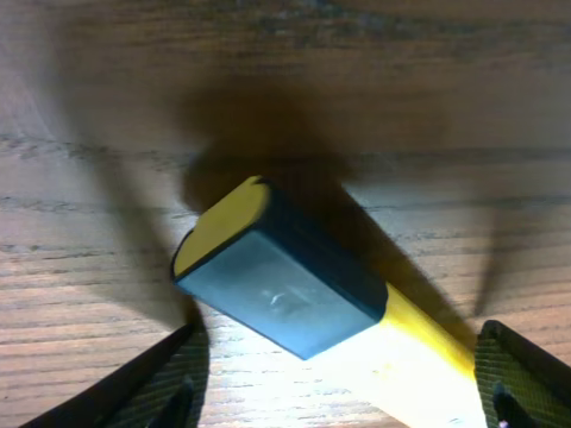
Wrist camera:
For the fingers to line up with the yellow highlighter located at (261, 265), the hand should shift 12 millimetres left.
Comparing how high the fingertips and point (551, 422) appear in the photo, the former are higher.
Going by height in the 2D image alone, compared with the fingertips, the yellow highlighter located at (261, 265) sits higher.
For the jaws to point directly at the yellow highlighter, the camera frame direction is up.
